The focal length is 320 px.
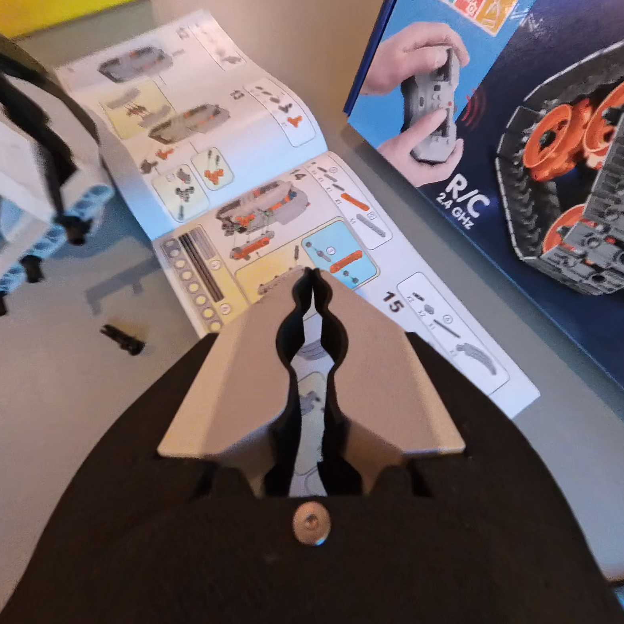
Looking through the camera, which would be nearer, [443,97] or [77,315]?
[443,97]

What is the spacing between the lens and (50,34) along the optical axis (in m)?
0.252

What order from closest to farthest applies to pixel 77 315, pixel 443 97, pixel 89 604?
pixel 89 604, pixel 443 97, pixel 77 315

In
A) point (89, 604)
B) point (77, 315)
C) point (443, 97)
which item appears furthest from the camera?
point (77, 315)

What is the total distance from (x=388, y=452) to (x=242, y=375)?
39 millimetres

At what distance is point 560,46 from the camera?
0.352 ft

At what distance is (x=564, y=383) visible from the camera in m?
0.159

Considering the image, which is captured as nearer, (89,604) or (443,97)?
(89,604)

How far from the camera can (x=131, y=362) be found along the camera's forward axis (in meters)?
0.167

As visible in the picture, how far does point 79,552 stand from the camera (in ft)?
0.172

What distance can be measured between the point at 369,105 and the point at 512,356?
0.154m

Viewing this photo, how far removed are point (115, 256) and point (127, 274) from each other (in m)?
0.015

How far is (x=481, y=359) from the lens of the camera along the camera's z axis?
0.532 feet

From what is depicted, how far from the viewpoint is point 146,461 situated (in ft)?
0.212

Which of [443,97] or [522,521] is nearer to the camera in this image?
[522,521]

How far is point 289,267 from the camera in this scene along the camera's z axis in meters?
0.175

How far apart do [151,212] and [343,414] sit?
0.169 m

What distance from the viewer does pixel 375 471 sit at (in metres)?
0.071

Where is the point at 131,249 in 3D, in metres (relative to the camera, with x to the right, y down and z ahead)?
(-0.105, -0.037, 0.188)

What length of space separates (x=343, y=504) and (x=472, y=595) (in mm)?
20

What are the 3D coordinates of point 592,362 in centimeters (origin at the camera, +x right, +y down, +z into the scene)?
(14.2, 2.5, 16.1)

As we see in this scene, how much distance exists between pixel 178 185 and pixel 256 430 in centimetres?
16.6

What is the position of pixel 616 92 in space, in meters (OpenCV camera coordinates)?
(0.101, -0.073, 0.102)
